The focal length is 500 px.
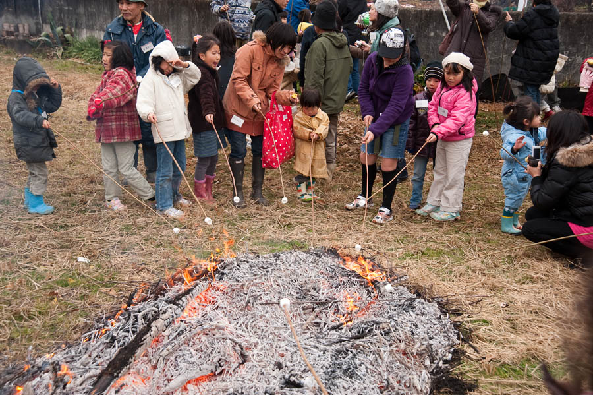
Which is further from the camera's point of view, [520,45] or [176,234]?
[520,45]

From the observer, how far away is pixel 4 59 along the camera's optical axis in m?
13.2

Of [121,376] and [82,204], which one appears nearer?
[121,376]

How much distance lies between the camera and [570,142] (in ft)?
15.1

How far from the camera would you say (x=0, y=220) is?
516 cm

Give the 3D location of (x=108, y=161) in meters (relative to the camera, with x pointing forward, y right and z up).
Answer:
(5.59, -2.09, 0.40)

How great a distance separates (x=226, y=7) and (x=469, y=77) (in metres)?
3.76

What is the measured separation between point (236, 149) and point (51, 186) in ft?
7.80

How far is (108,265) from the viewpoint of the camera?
435 centimetres

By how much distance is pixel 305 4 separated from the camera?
8.21 metres

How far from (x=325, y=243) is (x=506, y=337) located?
191 centimetres

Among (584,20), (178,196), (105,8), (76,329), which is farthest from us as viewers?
(105,8)

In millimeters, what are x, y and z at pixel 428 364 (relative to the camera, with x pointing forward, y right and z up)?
(3203, 840, -1064)

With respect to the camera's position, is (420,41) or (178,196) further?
(420,41)

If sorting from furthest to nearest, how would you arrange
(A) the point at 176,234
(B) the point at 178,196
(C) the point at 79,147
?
(C) the point at 79,147 → (B) the point at 178,196 → (A) the point at 176,234

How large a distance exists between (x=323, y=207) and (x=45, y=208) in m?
3.10

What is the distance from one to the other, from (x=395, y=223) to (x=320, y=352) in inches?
109

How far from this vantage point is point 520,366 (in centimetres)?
332

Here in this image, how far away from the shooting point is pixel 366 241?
5031mm

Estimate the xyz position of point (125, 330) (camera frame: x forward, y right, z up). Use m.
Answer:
(3.25, -1.10, -0.86)

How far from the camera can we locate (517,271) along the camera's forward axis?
460cm

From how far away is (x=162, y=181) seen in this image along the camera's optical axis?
5.47 meters

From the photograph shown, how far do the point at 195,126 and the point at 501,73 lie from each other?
692 centimetres
